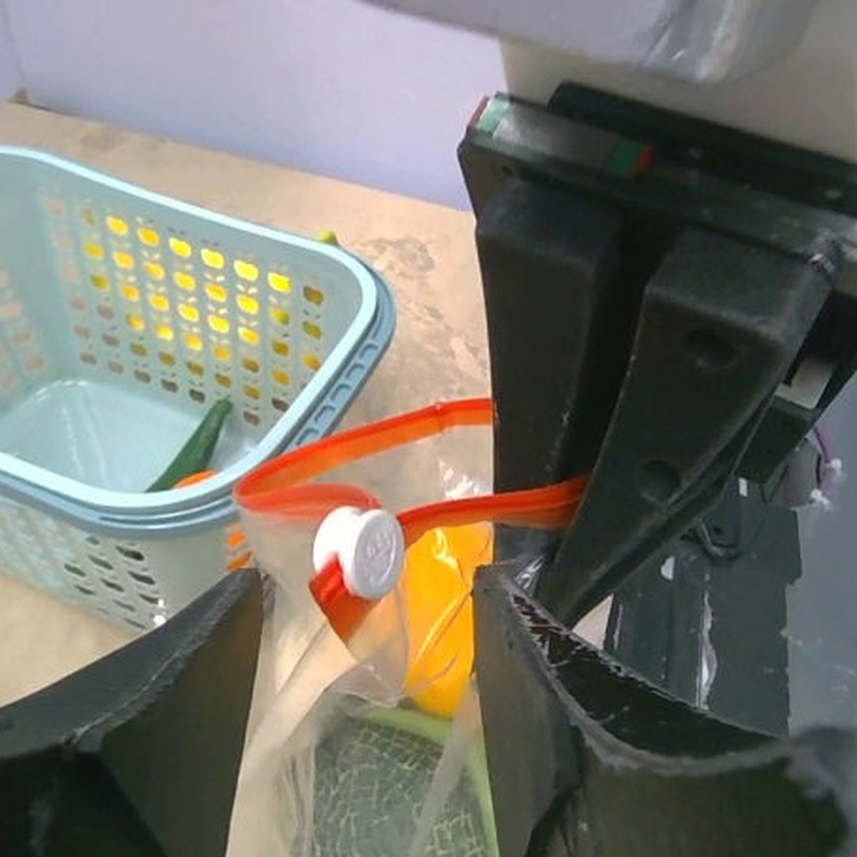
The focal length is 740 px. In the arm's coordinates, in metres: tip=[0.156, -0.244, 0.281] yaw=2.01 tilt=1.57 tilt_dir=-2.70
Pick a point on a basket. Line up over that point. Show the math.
Basket: pixel (21, 325)
Going straight down, the gripper lands at: (365, 583)
Gap right in the picture ≈ -0.233 m
Gap up in the picture ≈ 0.315 m
Picture right, in the arm's axes = (cos(yaw), sin(yaw)) = (cos(2.01), sin(2.01)) = (-0.425, 0.905)
Picture up, in the arm's axes = (-sin(yaw), cos(yaw)) = (-0.905, -0.425)
Move = gap right * picture right + gap up * picture up = -0.233 * (-0.425, 0.905) + 0.315 * (-0.905, -0.425) = (-0.186, -0.345) m
New position = tip + move = (0.156, -0.244) + (-0.186, -0.345) = (-0.030, -0.589) m
Length of the move = sqrt((-0.186)^2 + (-0.345)^2) = 0.392 m
Already lined up (within 0.02 m)? 0.392 >= 0.02, so no
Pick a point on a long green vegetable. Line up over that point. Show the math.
Long green vegetable: pixel (204, 438)
Going straight down, the gripper lands at: (365, 583)
Gap right in the picture ≈ -0.103 m
Gap up in the picture ≈ 0.252 m
Picture right, in the arm's axes = (cos(yaw), sin(yaw)) = (cos(2.01), sin(2.01)) = (-0.425, 0.905)
Picture up, in the arm's axes = (-sin(yaw), cos(yaw)) = (-0.905, -0.425)
Move = gap right * picture right + gap up * picture up = -0.103 * (-0.425, 0.905) + 0.252 * (-0.905, -0.425) = (-0.184, -0.200) m
New position = tip + move = (0.156, -0.244) + (-0.184, -0.200) = (-0.028, -0.444) m
Length of the move = sqrt((-0.184)^2 + (-0.200)^2) = 0.272 m
Already lined up (within 0.02 m)? 0.272 >= 0.02, so no
